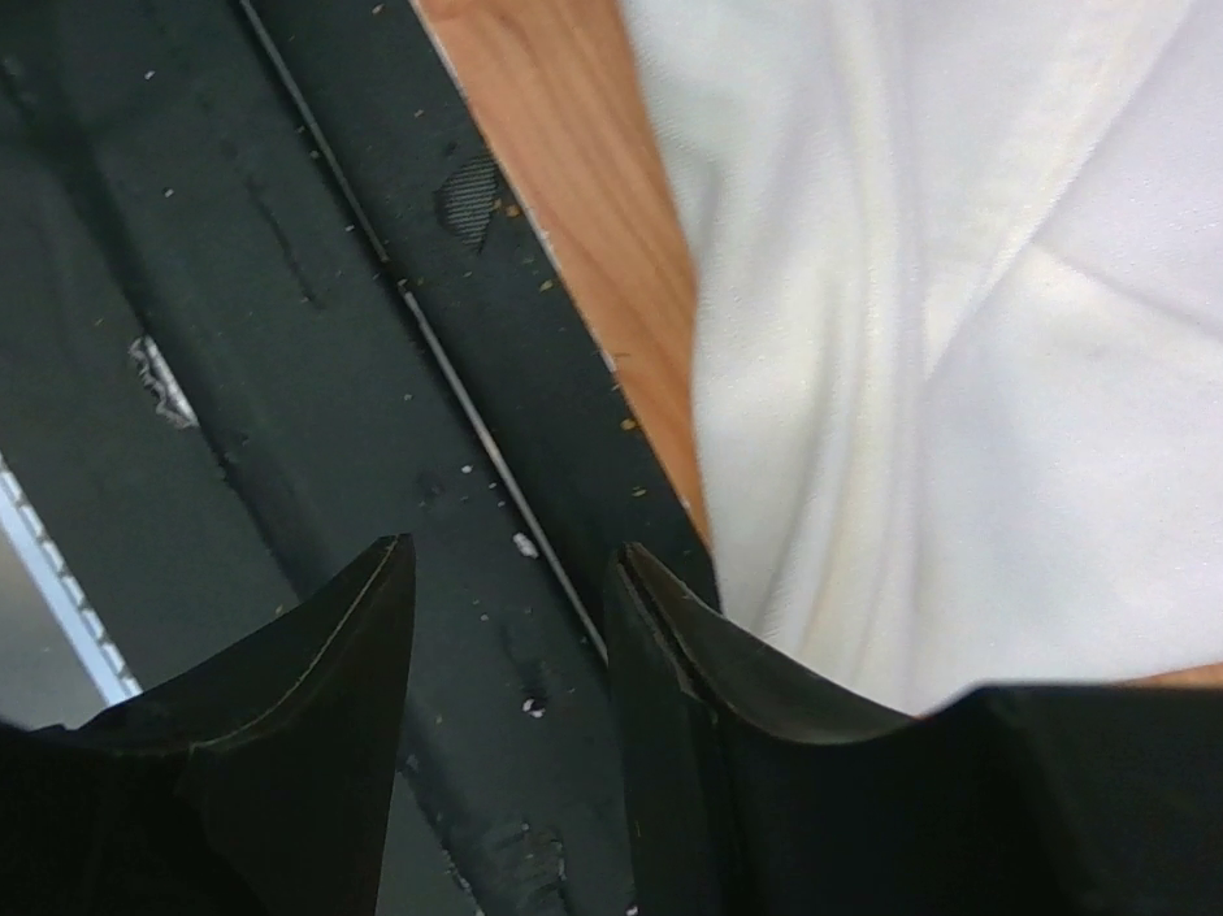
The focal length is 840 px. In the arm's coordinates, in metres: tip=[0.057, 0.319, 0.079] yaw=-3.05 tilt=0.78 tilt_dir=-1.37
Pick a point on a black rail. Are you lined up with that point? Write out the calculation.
Black rail: at (274, 294)
Spot straight below the gripper: (545, 492)
Gap right in the image: about -0.067 m
Gap up in the image: about 0.054 m
Image right, in the arm's axes = (cos(yaw), sin(yaw)) = (cos(-3.05), sin(-3.05)) = (-0.996, -0.091)
Image up, in the arm's axes = (-sin(yaw), cos(yaw)) = (0.091, -0.996)
Move = gap right * image right + gap up * image up = -0.067 * (-0.996, -0.091) + 0.054 * (0.091, -0.996) = (0.072, -0.048) m
Target = tip + move = (0.057, 0.319) + (0.072, -0.048) = (0.129, 0.271) m
Length of the move = sqrt(0.072^2 + (-0.048)^2) = 0.087 m
Lined up (within 0.02 m)? 0.087 >= 0.02, so no
